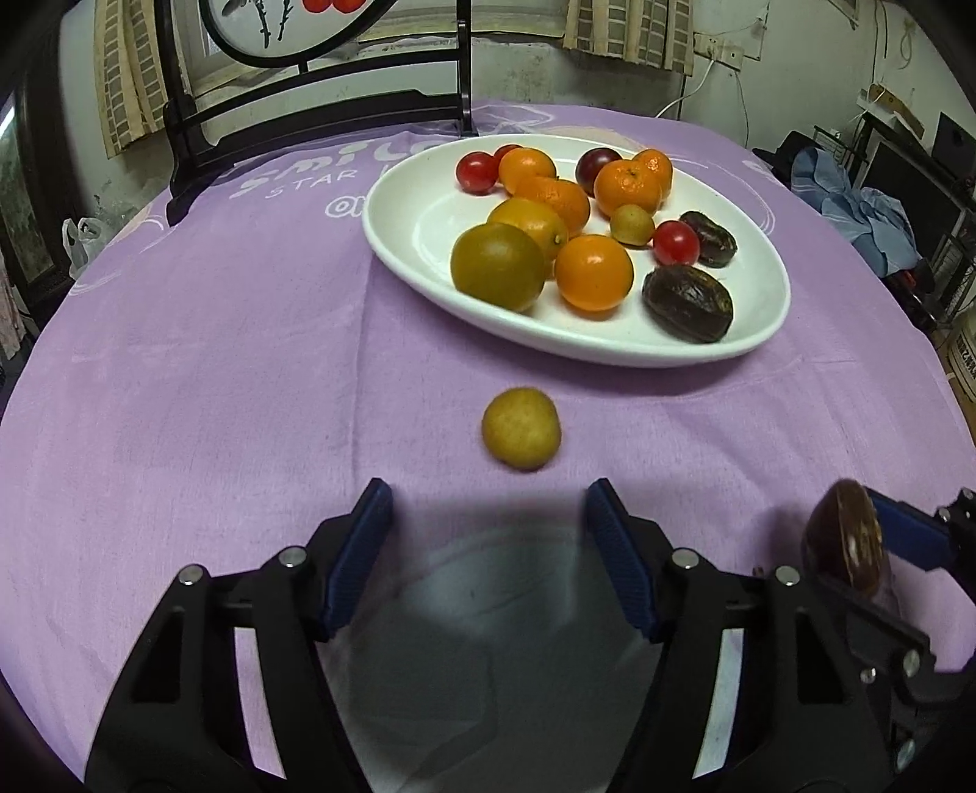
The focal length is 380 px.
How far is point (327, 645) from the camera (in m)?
0.090
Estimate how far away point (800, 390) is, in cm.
14.9
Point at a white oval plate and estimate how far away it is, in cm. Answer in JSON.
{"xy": [415, 243], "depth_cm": 19.3}
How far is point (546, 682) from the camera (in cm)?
8.6
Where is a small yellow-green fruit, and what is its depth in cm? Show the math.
Position in the image: (521, 428)
Edges: (515, 388), (527, 472)
Size in pixels = √((527 − 515)² + (472 − 388)²) = 85 px
Real size ≈ 2.8 cm
Depth = focal length × real size ÷ size in pixels = 380 × 2.8 ÷ 85 = 12.5 cm
